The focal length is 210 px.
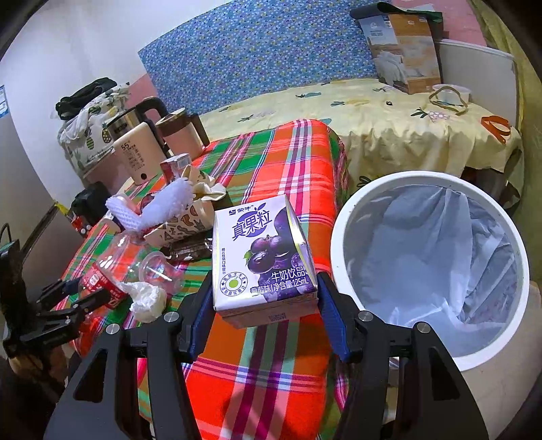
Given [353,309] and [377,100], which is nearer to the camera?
[353,309]

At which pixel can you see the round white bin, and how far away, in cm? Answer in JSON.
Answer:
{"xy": [342, 237], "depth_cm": 18.9}

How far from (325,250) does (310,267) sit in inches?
4.01

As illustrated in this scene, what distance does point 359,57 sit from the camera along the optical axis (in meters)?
0.980

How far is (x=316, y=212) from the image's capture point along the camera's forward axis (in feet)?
0.751

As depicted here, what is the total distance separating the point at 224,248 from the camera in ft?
0.374

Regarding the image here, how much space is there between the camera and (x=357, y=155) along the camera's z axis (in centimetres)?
54.9

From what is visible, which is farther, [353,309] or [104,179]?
[104,179]

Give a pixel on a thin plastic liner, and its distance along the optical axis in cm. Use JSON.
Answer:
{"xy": [434, 257], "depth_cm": 23.8}

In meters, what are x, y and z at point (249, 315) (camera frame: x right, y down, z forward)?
(-0.008, 0.045, 0.097)

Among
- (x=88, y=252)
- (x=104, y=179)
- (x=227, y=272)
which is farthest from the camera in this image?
(x=104, y=179)

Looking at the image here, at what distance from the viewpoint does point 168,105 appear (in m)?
1.379

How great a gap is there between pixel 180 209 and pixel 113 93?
132.9cm

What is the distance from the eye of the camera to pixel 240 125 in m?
0.904

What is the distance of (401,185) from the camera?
8.90 inches

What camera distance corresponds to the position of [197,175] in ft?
0.894

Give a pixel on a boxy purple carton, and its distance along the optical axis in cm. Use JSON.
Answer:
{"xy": [261, 257], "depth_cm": 10.6}

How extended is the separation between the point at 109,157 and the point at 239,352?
137.5cm

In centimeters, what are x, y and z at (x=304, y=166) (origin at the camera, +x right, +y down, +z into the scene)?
(6.0, -8.9, 30.7)

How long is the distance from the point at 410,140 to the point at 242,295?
0.649 meters
